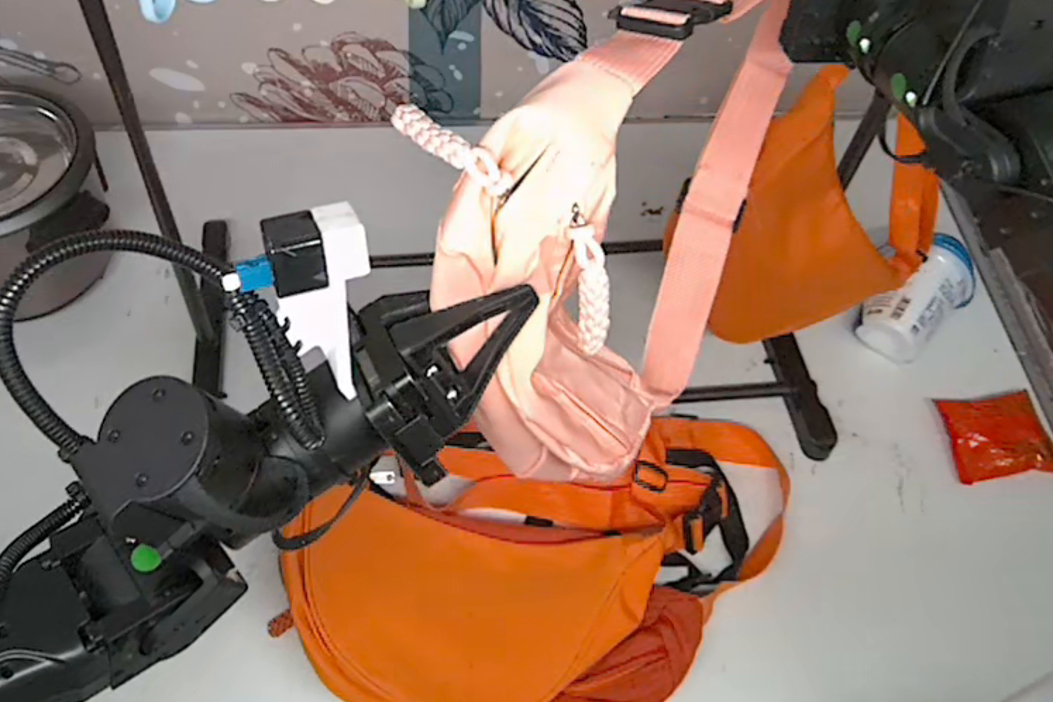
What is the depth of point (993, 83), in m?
0.502
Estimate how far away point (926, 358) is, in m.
1.019
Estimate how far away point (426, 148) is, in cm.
51.5
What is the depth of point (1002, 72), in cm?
50.0
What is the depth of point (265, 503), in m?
0.517
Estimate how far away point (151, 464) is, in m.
0.455
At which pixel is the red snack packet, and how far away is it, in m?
(991, 436), 0.945 m
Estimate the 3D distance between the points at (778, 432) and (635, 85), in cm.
57.4
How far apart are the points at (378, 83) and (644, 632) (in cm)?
69.0
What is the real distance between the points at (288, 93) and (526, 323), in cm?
76.6
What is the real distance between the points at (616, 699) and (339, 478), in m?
0.411
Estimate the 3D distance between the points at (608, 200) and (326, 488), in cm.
20.6
